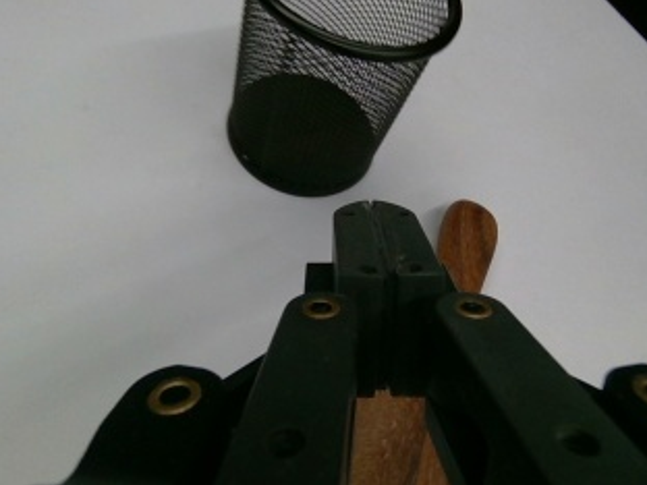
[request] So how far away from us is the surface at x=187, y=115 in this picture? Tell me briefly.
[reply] About 9.6 inches from the camera.
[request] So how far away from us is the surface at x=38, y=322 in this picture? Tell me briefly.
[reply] About 7.1 inches from the camera.
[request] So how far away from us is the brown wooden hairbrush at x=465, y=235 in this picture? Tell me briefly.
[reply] About 8.7 inches from the camera.
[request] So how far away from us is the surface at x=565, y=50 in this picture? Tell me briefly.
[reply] About 14.5 inches from the camera.
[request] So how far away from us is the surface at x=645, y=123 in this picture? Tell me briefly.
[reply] About 13.8 inches from the camera.
